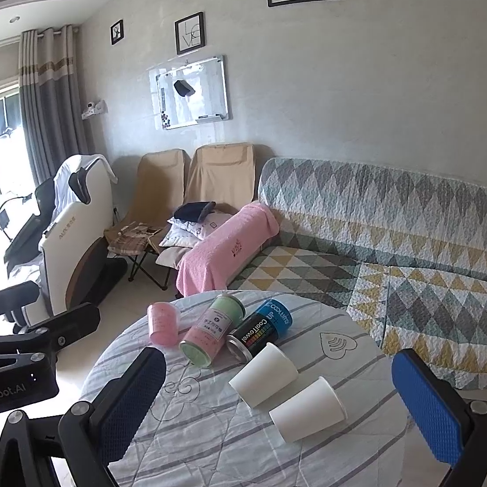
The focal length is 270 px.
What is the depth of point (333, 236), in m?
1.381
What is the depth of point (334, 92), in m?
1.191
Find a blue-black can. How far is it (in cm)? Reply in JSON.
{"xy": [271, 321], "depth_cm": 46.3}
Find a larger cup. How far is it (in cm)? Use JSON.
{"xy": [315, 408], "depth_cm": 32.1}
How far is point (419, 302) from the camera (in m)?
1.030
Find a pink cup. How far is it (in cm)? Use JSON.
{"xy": [163, 315], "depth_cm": 48.4}
